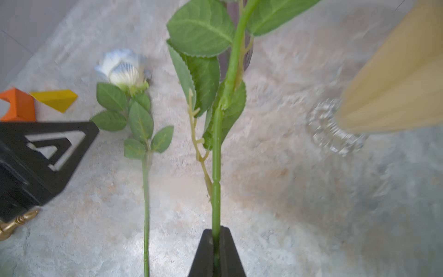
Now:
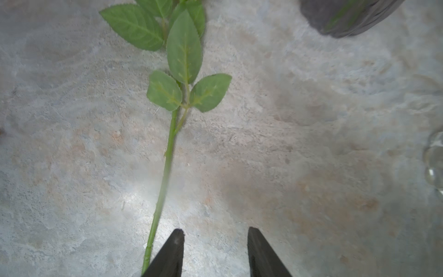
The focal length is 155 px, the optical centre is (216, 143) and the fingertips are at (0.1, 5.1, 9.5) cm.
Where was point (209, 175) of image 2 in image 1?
[174, 190]
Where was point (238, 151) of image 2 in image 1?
[189, 169]
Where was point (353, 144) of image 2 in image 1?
[260, 138]
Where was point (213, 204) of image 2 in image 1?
[181, 209]
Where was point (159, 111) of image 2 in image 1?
[134, 162]
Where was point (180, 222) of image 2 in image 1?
[163, 228]
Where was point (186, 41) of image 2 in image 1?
[139, 117]
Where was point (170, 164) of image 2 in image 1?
[148, 192]
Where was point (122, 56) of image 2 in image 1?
[105, 138]
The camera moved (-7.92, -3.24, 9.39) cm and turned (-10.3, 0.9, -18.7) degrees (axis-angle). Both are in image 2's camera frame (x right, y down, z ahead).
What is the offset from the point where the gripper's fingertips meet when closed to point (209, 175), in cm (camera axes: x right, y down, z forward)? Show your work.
Same point in image 1: (174, 190)
Lens distortion: small
Corrected for the turn = (174, 190) rotated by (10.3, -0.9, 18.7) degrees = (165, 146)
Parallax in x = 165 - 209 = -44 px
Pixels from centre = 165 - 216 = -51 px
Depth = (focal length * move right - pixels from centre * move ahead) / parallax = (155 * (-7.92) - (-51) * 9.39) / (-44) = (-1227.6 - (-478.89)) / (-44) = -748.71 / (-44) = 17.0 cm
Right of the camera: about -0.7 cm
Down from the camera: about 3.2 cm
Offset = (right, down, depth) - fingertips = (-0.7, 3.2, 17.0) - (0.1, 5.1, 9.5) = (-0.8, -1.9, 7.5) cm
Would closing now pinch that exact spot? no
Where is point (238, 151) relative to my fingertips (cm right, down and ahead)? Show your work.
Same point in image 1: (189, 169)
Lens distortion: small
Corrected for the turn = (189, 169) rotated by (10.3, -0.9, 18.7) degrees = (184, 131)
Parallax in x = 184 - 238 = -54 px
Pixels from centre = 184 - 216 = -32 px
Depth = (focal length * move right - pixels from centre * move ahead) / parallax = (155 * (-7.92) - (-32) * 9.39) / (-54) = (-1227.6 - (-300.48)) / (-54) = -927.12 / (-54) = 17.2 cm
Right of the camera = (x - centre x) * depth / focal length = (238 - 216) * 17.2 / 155 = 2.4 cm
Down from the camera = (y - centre y) * depth / focal length = (151 - 143) * 17.2 / 155 = 0.9 cm
Offset = (right, down, depth) - fingertips = (2.4, 0.9, 17.2) - (0.1, 5.1, 9.5) = (2.3, -4.2, 7.7) cm
Would closing now pinch that exact spot? no
